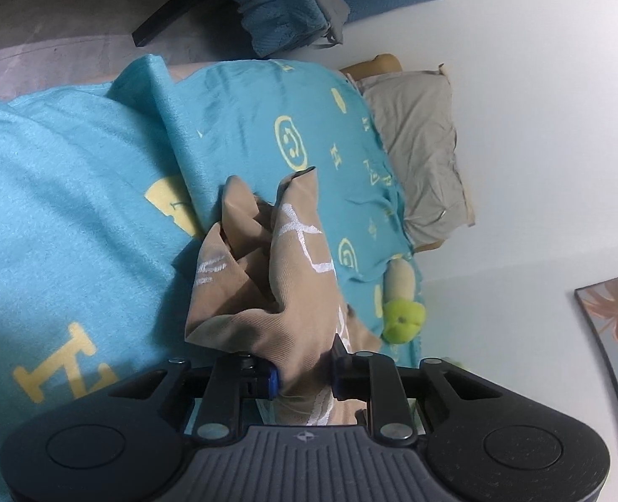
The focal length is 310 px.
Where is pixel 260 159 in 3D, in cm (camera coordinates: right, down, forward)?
(-4.9, -9.5, 31.0)

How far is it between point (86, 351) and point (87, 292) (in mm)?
29

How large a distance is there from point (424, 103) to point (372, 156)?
35.4 cm

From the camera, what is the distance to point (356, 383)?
3.89 inches

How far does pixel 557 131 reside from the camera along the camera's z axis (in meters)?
0.991

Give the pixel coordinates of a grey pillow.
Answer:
(420,150)

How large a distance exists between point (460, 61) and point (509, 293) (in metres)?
1.060

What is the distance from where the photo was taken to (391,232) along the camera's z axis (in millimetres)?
889

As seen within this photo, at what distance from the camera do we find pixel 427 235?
1.208 meters

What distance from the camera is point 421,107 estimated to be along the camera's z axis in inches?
38.17

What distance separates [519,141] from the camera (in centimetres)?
108.1

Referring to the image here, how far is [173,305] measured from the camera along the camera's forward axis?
170mm

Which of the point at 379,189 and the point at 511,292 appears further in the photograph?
the point at 511,292

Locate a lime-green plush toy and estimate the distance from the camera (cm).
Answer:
[403,317], 65.8 cm

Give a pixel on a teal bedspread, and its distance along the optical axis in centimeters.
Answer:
(60, 208), 11.9 centimeters

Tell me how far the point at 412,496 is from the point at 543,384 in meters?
1.210

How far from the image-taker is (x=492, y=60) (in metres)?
0.947

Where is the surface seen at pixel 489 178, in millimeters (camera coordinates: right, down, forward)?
(804, -331, 1208)

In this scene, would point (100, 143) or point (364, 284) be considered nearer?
point (100, 143)

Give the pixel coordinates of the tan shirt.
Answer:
(278, 284)

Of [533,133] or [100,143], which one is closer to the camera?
[100,143]
